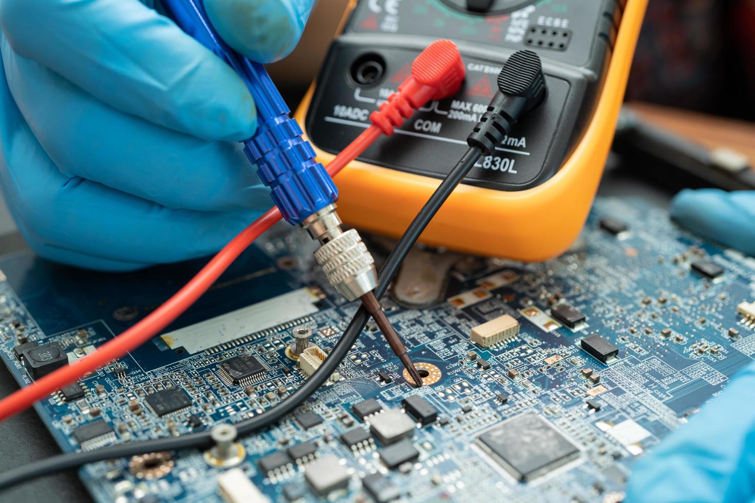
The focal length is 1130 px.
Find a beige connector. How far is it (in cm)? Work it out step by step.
Position in the image: (495, 331)
Endpoints: (470, 339), (518, 324)
Span in pixels = √((518 − 470)² + (339 − 324)²) = 50 px
Actual span ≈ 1.1 cm
Distance from the camera = focal length × actual span / span in pixels = 1130 × 1.1 / 50 = 24.9 cm
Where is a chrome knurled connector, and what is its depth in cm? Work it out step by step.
Position in the image: (342, 254)
Endpoints: (316, 213), (364, 293)
Span in pixels = √((364 − 316)² + (293 − 213)²) = 93 px
Actual span ≈ 1.9 cm
Distance from the camera = focal length × actual span / span in pixels = 1130 × 1.9 / 93 = 23.1 cm
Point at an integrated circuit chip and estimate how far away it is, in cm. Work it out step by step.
Position in the image: (527, 446)
Endpoints: (477, 440), (578, 453)
Span in pixels = √((578 − 477)² + (453 − 440)²) = 102 px
Actual span ≈ 2.0 cm
Distance from the camera = focal length × actual span / span in pixels = 1130 × 2.0 / 102 = 22.2 cm
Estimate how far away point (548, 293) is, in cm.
26.9
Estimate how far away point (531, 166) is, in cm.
25.6
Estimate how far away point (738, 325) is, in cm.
25.8
